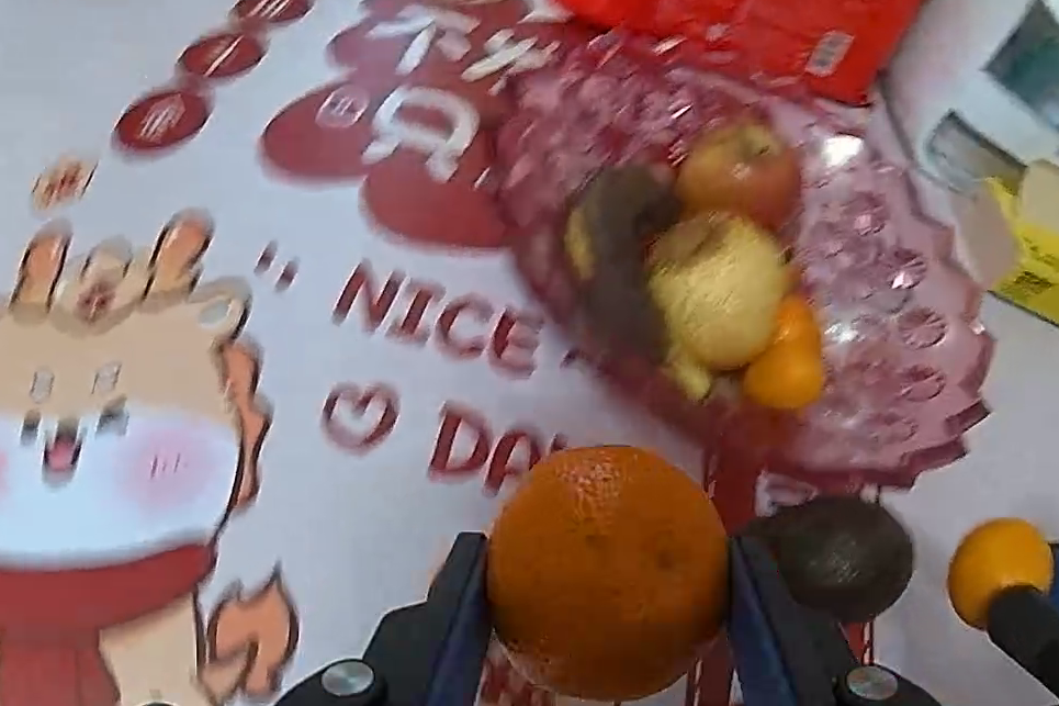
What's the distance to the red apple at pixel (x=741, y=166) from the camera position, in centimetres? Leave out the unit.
32.6
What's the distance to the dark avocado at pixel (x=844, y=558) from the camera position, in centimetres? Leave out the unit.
24.2
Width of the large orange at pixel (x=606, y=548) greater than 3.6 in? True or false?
false
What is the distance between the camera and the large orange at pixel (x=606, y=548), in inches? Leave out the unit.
4.0
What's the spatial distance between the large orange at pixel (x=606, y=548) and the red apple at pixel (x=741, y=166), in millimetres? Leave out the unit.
272
